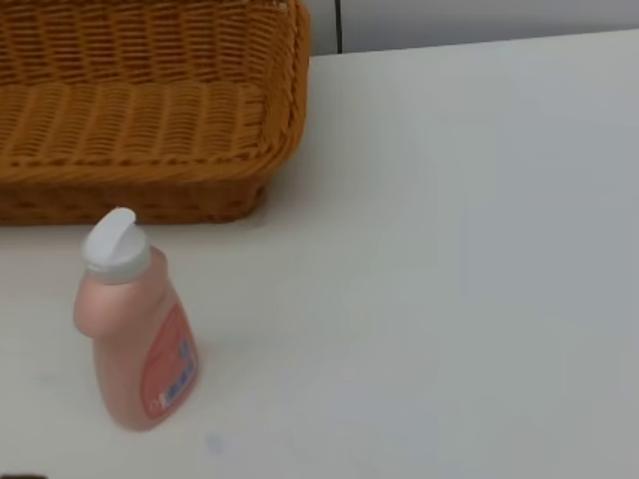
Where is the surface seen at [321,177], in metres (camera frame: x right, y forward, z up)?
(0.001, 0.591, 0.040)

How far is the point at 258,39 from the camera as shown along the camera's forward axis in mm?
647

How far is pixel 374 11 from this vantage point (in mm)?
688

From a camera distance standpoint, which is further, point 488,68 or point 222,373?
point 488,68

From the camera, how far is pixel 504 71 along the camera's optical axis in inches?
26.18

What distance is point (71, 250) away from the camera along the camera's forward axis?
556 millimetres

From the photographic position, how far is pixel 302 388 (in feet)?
1.537

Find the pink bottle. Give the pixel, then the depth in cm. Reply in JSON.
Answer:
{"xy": [138, 332], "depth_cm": 41.7}

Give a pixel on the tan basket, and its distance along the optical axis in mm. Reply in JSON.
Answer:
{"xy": [89, 6], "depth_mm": 636}

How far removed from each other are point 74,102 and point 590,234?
37.2 centimetres

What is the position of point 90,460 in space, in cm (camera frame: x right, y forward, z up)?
(-11.3, 44.5, -10.9)

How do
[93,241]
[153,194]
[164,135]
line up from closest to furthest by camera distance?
[93,241]
[153,194]
[164,135]

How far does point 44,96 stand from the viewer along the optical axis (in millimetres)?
671

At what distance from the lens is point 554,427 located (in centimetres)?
44.1

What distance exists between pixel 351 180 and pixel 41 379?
0.746 feet

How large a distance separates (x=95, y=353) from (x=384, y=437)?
145mm

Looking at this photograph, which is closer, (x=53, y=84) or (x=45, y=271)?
(x=45, y=271)

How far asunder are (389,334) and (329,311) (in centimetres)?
3.8

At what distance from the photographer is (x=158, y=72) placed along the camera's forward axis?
2.194 feet
